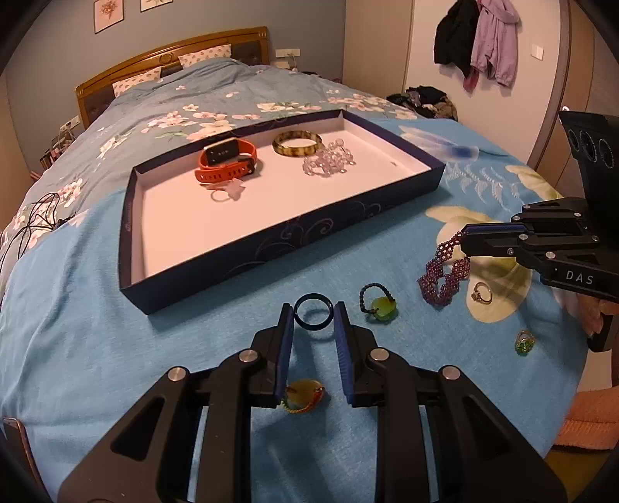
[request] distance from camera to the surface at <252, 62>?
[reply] 155.7 centimeters.
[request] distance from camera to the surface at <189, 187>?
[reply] 22.3 centimeters.
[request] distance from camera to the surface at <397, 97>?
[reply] 141.1 centimeters.
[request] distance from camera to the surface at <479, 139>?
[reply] 37.5 centimeters.
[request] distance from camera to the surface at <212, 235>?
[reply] 17.8 centimeters.
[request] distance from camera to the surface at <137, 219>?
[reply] 18.1 centimeters.
